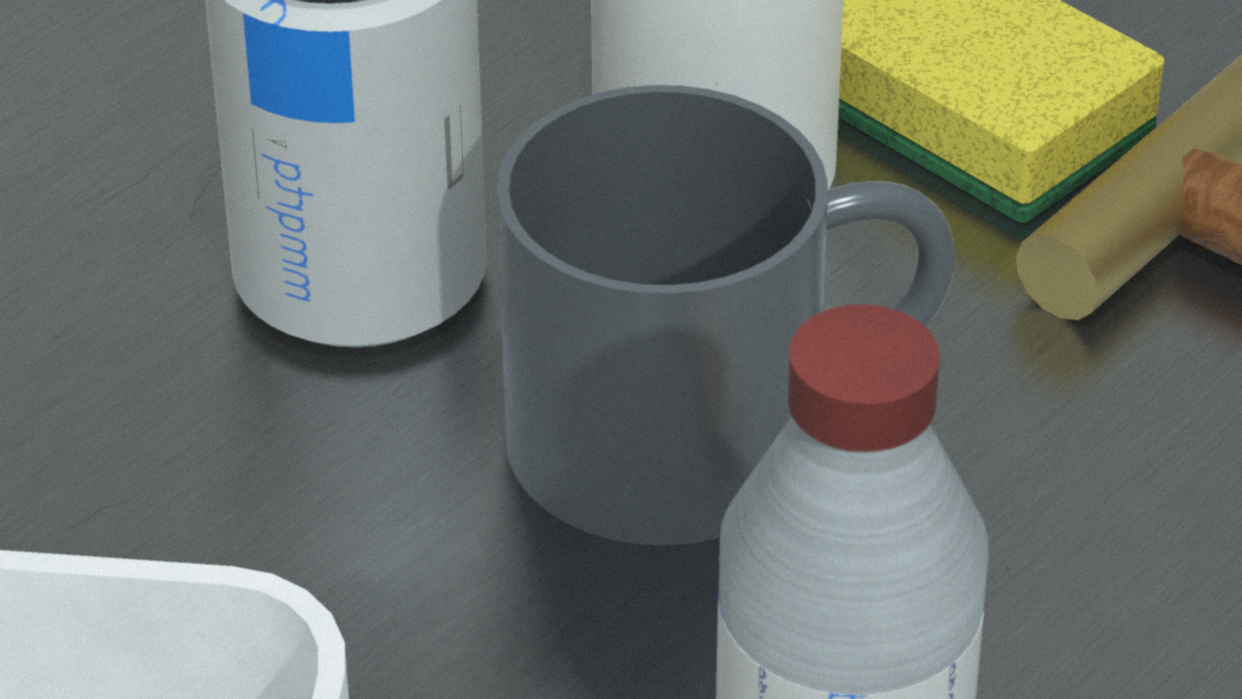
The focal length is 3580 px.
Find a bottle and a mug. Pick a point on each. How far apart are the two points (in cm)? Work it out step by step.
Bottle: pixel (854, 530), depth ~ 72.1 cm
Mug: pixel (674, 363), depth ~ 87.7 cm
Gap in the image plane ~ 4.7 cm
Depth gap = 87.7 - 72.1 = 15.6 cm
Straight-line distance = sqrt(gap in the image plane**2 + depth gap**2) = sqrt(4.7**2 + 15.6**2) = 16.3 cm
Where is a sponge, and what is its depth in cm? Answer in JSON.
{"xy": [997, 93], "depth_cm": 101.3}
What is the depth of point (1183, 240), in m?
1.009
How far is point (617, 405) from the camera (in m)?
0.888
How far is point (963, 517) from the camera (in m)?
0.735
